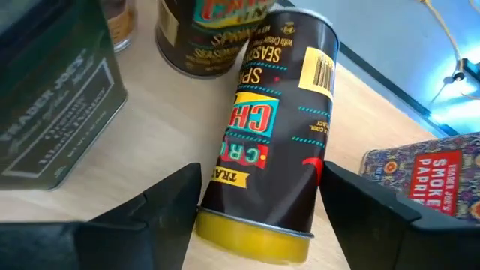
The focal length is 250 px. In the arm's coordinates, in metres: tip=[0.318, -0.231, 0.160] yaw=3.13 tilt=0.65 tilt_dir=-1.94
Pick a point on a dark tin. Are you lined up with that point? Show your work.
Dark tin: at (267, 172)
Going straight down, the gripper lands at: (263, 176)
Error right in the image ≈ -0.005 m
Error up in the image ≈ 0.000 m
Image right, in the arm's axes = (cos(yaw), sin(yaw)) = (cos(3.13), sin(3.13)) = (-1.000, 0.012)
Image up, in the arm's axes = (-sin(yaw), cos(yaw)) = (-0.012, -1.000)
Move = error right × image right + error up × image up = -0.005 × (-1.000, 0.012) + 0.000 × (-0.012, -1.000) = (0.005, 0.000) m
Target = tip + move = (0.318, -0.231) + (0.005, 0.000) = (0.323, -0.231) m
Distance to move = √(0.005² + 0.000²) = 0.005 m
Lined up (within 0.02 m)? 0.005 < 0.02, so yes
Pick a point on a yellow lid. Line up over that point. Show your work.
Yellow lid: at (260, 244)
Going straight down, the gripper lands at: (263, 176)
Error right in the image ≈ -0.008 m
Error up in the image ≈ -0.025 m
Image right, in the arm's axes = (cos(yaw), sin(yaw)) = (cos(3.13), sin(3.13)) = (-1.000, 0.012)
Image up, in the arm's axes = (-sin(yaw), cos(yaw)) = (-0.012, -1.000)
Move = error right × image right + error up × image up = -0.008 × (-1.000, 0.012) + (-0.025) × (-0.012, -1.000) = (0.008, 0.025) m
Target = tip + move = (0.318, -0.231) + (0.008, 0.025) = (0.326, -0.206) m
Distance to move = √(0.008² + 0.025²) = 0.026 m
Lined up before the move (within 0.02 m)? 0.026 ≥ 0.02, so no
